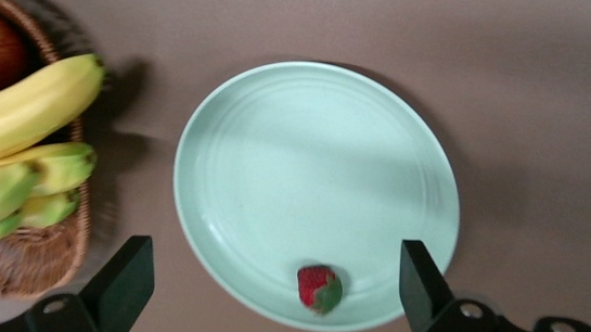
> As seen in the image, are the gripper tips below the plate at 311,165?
Yes.
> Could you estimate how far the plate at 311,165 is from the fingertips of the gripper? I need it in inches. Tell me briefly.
Something like 5 inches.
